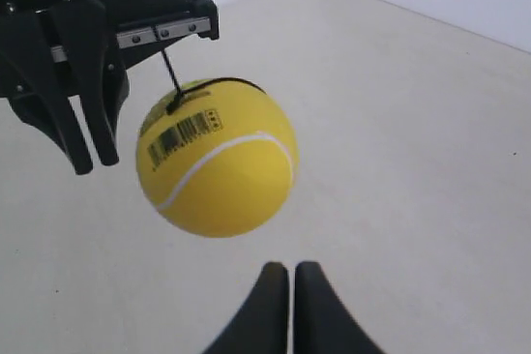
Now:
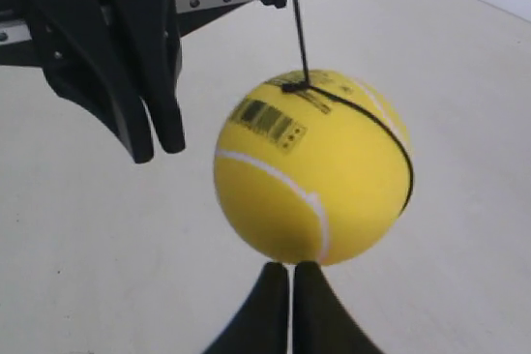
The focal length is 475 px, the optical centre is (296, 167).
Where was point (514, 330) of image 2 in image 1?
[462, 300]
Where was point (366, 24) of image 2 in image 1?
[330, 48]
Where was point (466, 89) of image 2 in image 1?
[421, 98]
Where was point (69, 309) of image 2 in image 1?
[67, 323]
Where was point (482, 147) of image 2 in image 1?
[435, 148]
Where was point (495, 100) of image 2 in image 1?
[447, 105]
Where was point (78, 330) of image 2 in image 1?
[77, 339]
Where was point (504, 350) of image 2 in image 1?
[454, 317]
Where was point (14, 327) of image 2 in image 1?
[18, 342]
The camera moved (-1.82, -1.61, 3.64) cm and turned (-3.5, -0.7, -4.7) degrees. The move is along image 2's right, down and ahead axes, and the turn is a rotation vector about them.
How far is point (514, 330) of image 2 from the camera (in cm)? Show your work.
Same point in image 1: (462, 300)
Lens distortion: small
Corrected for the turn = (462, 300) rotated by (3.5, 0.7, 4.7) degrees = (456, 283)
Shift in x = 456 − 514 = -58 px
Pixels from centre = 456 − 296 = 160 px
Depth = (focal length × move right − pixels from centre × move ahead) ÷ shift = (475 × (-1.82) − 160 × 3.64) ÷ (-58) = (-864.5 − 582.4) ÷ (-58) = -1446.9 ÷ (-58) = 24.9 cm
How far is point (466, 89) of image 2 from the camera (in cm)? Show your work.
Same point in image 1: (421, 98)
Lens distortion: small
Corrected for the turn = (421, 98) rotated by (3.5, 0.7, 4.7) degrees = (435, 79)
Shift in x = 435 − 466 = -31 px
Pixels from centre = 435 − 296 = 139 px
Depth = (focal length × move right − pixels from centre × move ahead) ÷ shift = (475 × (-1.82) − 139 × 3.64) ÷ (-31) = (-864.5 − 505.96) ÷ (-31) = -1370.46 ÷ (-31) = 44.2 cm
